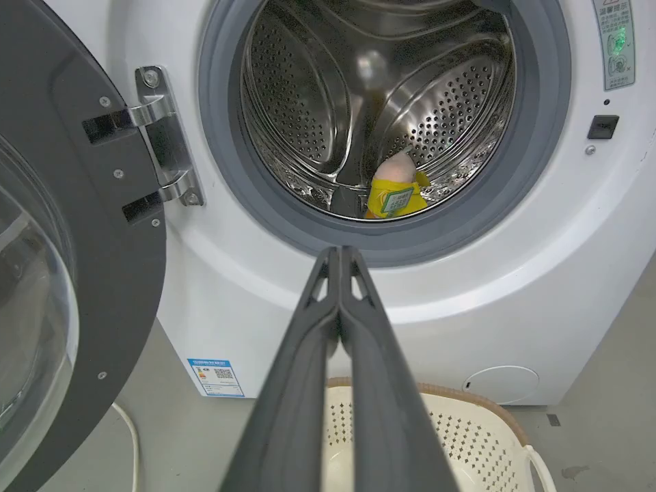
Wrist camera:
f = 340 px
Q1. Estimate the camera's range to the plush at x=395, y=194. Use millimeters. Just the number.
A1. 495

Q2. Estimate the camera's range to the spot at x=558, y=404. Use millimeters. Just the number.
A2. 548

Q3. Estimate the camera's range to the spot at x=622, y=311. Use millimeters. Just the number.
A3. 676

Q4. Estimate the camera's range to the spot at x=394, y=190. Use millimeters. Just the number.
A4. 500

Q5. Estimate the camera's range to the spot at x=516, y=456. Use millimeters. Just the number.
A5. 384

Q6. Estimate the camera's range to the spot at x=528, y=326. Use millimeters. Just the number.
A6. 420

